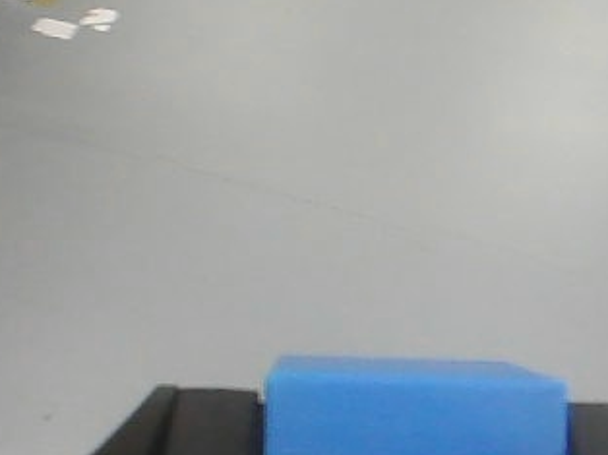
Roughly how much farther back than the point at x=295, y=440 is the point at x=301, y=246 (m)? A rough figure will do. Approx. 1.3 m.
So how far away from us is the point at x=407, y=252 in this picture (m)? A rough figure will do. Approx. 1.4 m.
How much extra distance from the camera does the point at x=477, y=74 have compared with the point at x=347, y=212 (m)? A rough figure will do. Approx. 0.3 m.
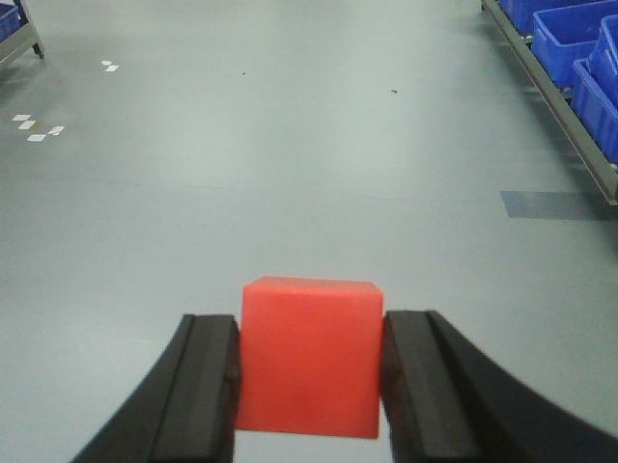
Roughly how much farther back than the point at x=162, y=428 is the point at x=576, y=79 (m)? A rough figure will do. Approx. 1.5 m.
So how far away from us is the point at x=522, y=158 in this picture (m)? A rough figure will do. Approx. 1.7 m.
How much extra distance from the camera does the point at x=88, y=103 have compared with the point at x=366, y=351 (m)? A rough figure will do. Approx. 2.1 m.
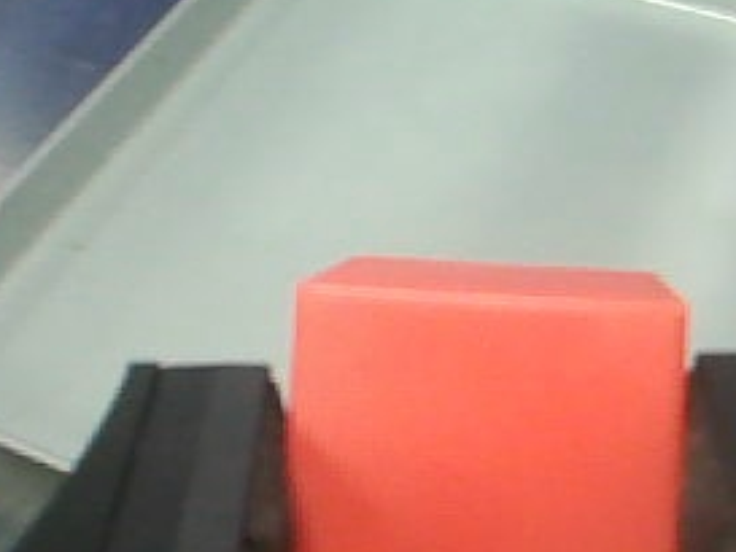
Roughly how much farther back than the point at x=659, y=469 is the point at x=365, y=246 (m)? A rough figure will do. Approx. 0.3 m.
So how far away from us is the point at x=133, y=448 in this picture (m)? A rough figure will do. Approx. 0.1 m.
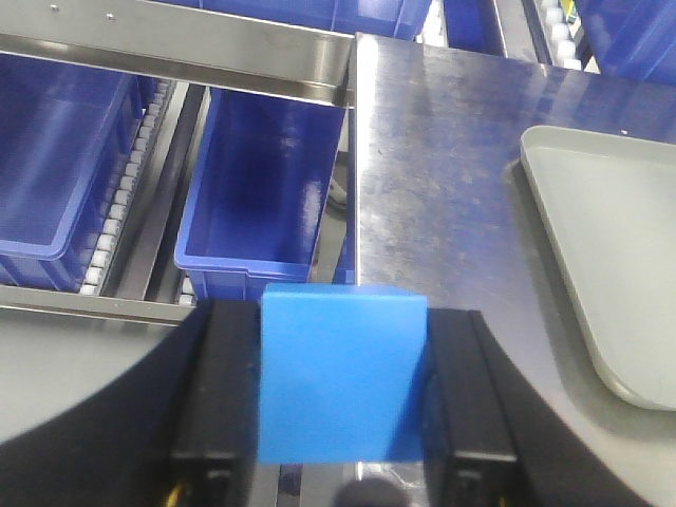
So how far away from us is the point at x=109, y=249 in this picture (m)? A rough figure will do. Approx. 1.0 m.
